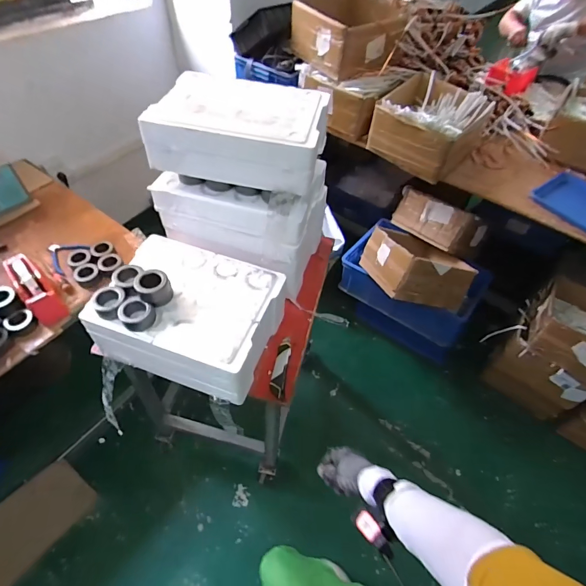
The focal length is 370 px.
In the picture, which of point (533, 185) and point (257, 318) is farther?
point (533, 185)

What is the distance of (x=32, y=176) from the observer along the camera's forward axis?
57.41 inches

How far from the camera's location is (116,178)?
1.709 m

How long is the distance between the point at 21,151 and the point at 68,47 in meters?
0.431

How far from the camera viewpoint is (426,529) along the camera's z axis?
450 millimetres

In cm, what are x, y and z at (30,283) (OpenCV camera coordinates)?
(-69.3, -2.5, 97.7)

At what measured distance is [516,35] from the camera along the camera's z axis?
1.851 metres

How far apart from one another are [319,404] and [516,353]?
2.598ft

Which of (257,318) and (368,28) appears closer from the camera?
(257,318)

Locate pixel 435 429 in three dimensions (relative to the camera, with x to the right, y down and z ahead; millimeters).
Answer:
(604, 580, 1568)

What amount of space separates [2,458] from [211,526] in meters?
0.802

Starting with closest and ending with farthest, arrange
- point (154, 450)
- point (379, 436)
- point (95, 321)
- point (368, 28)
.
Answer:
point (95, 321)
point (368, 28)
point (154, 450)
point (379, 436)

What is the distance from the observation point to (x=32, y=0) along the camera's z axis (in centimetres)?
133.0

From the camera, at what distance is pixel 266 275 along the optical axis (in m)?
0.887

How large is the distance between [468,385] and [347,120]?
4.070 feet

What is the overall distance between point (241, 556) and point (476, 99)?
172.9 centimetres

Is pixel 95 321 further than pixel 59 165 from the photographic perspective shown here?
No

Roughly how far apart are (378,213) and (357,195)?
165mm

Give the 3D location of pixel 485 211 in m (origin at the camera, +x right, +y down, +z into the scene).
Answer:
(0.939, -0.399, 1.809)

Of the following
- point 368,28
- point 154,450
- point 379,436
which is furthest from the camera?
point 379,436

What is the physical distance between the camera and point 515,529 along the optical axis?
138.8 centimetres

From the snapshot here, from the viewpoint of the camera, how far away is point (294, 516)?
1.323 meters

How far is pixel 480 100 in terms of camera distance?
1.257m
